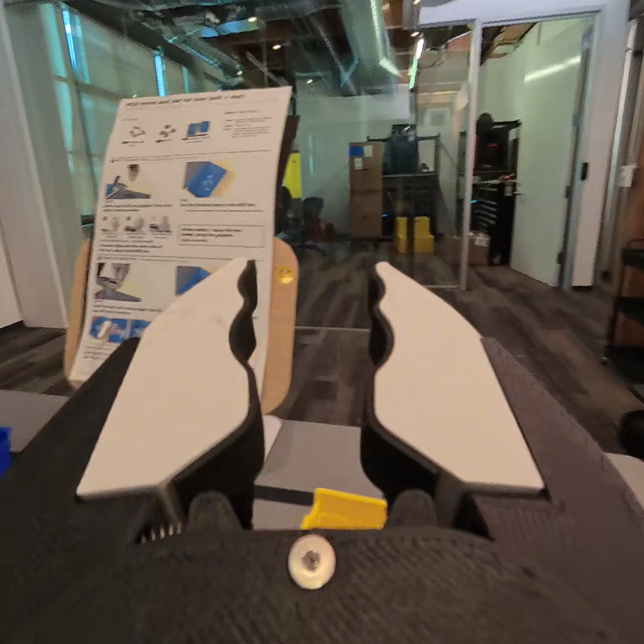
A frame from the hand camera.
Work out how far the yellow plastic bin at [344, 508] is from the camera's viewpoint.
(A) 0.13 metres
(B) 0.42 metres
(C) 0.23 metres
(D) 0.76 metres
B
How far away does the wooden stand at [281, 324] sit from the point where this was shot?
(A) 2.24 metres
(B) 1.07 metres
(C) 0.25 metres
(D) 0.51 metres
D
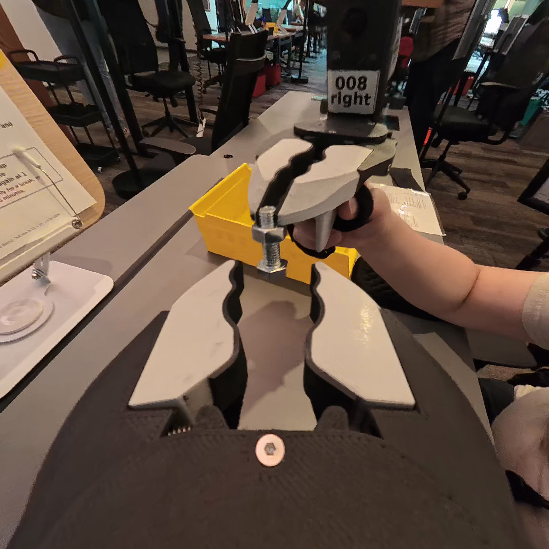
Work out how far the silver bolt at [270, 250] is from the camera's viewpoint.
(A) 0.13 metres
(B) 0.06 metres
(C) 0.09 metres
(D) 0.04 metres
A
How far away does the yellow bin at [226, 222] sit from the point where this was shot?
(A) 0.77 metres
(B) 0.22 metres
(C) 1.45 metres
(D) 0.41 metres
D
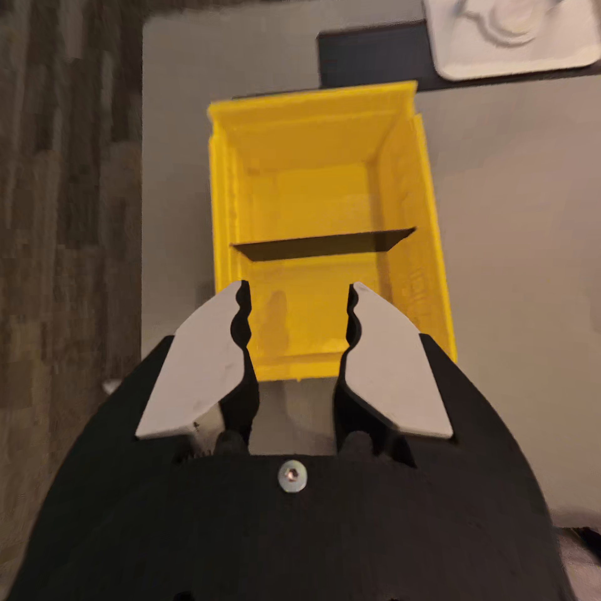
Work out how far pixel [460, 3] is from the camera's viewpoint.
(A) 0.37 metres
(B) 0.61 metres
A
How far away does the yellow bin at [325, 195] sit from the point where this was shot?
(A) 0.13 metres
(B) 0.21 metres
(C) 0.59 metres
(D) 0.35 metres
D
